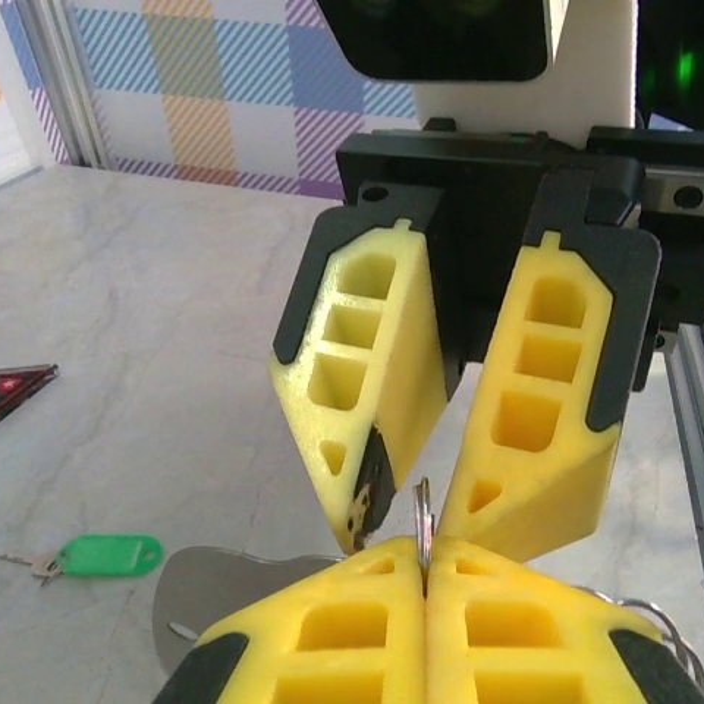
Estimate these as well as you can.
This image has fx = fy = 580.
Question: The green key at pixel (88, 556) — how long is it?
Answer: about 5.0 cm

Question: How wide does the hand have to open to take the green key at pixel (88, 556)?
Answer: about 2.0 cm

